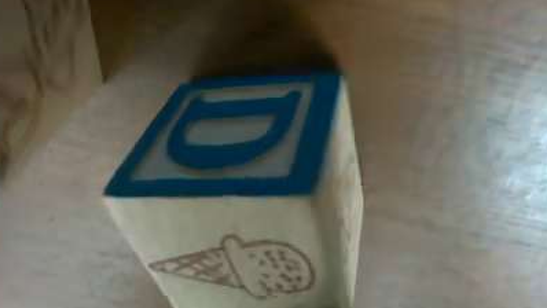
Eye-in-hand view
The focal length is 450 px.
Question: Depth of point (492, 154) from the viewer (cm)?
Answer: Point (492, 154) sits 7.6 cm from the camera.

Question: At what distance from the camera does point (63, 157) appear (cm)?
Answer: In camera coordinates, point (63, 157) has a depth of 10.3 cm.

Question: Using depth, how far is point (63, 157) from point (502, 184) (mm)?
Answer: A straight line from point (63, 157) to point (502, 184) would be 92 mm long.

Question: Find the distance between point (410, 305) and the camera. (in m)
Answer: Point (410, 305) appears at a camera distance of 0.110 m.

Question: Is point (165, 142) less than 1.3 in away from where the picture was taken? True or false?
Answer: False.

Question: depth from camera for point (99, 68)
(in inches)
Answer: Point (99, 68) has a depth from the camera of 3.3 in.

